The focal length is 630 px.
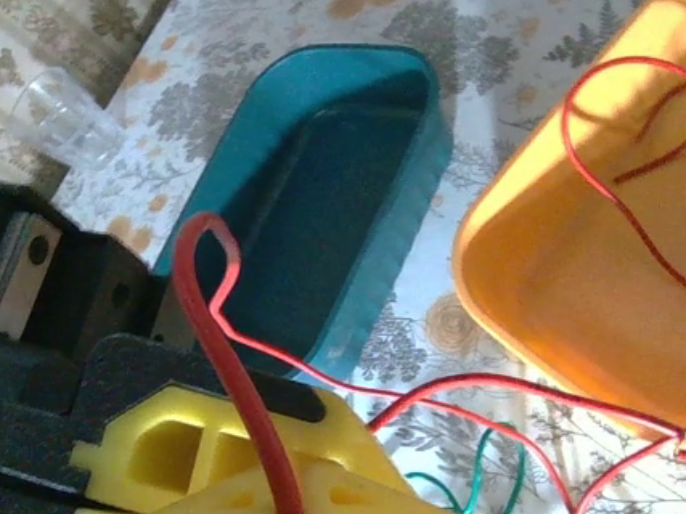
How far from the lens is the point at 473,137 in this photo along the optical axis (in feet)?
1.43

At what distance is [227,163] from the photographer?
46.5 cm

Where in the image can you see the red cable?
(253, 410)

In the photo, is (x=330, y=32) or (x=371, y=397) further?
(x=330, y=32)

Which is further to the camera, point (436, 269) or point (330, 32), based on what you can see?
point (330, 32)

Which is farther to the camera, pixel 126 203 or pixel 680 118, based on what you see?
pixel 126 203

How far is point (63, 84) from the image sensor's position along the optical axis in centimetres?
62.3

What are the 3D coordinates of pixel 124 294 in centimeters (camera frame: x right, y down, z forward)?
(-5.1, 0.9, 14.2)

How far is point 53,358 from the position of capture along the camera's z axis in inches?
4.02

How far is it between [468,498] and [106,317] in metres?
0.26

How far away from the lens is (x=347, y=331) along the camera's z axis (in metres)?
0.37

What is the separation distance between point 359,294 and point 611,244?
14.1 centimetres

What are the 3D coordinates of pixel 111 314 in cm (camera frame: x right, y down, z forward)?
(-5.2, 1.3, 13.6)

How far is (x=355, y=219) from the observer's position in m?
0.45

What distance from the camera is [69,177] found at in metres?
0.68

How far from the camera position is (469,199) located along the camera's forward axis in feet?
1.37

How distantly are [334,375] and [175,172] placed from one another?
11.68 inches

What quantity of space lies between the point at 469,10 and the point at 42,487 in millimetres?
471
